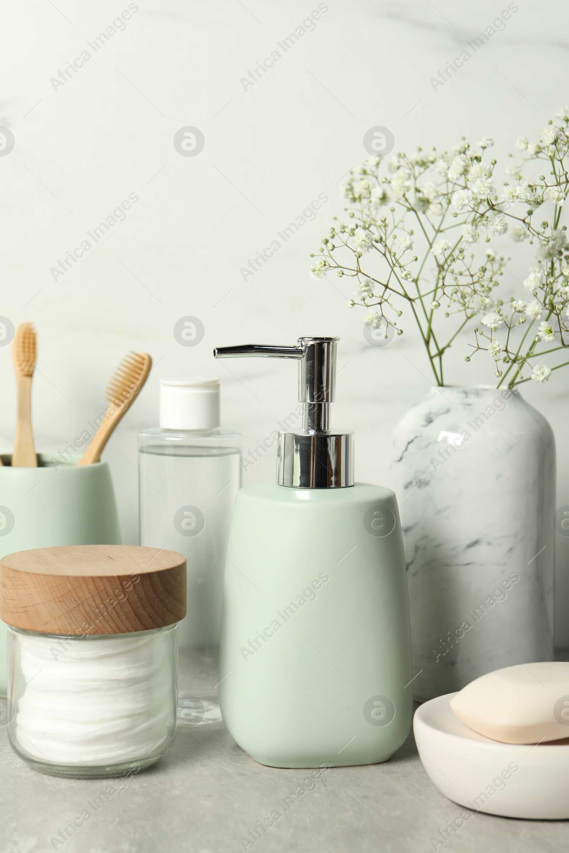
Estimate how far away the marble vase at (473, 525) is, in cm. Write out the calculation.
Edges: (455, 387), (453, 691)
Actual size across the line of sight ~ 12.7 cm
Size in the image = sqrt((455 - 453)**2 + (691 - 387)**2) = 304 px
Focal length ~ 1980 px
Distance from the camera = focal length * actual size / size in the image = 1980 * 12.7 / 304 = 82.7 cm
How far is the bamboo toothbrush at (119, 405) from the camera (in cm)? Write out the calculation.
Edges: (144, 352), (78, 465)
Actual size across the line of sight ~ 5.6 cm
Size in the image = sqrt((144 - 78)**2 + (465 - 352)**2) = 131 px
Distance from the camera = focal length * actual size / size in the image = 1980 * 5.6 / 131 = 84.6 cm
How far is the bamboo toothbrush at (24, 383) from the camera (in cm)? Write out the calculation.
Edges: (25, 323), (24, 467)
Actual size across the line of sight ~ 6.2 cm
Size in the image = sqrt((25 - 24)**2 + (467 - 323)**2) = 144 px
Distance from the camera = focal length * actual size / size in the image = 1980 * 6.2 / 144 = 85.2 cm
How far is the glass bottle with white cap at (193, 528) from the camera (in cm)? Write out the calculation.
Edges: (188, 377), (188, 724)
Actual size across the line of sight ~ 14.6 cm
Size in the image = 724 - 377 = 347 px
Distance from the camera = focal length * actual size / size in the image = 1980 * 14.6 / 347 = 83.3 cm
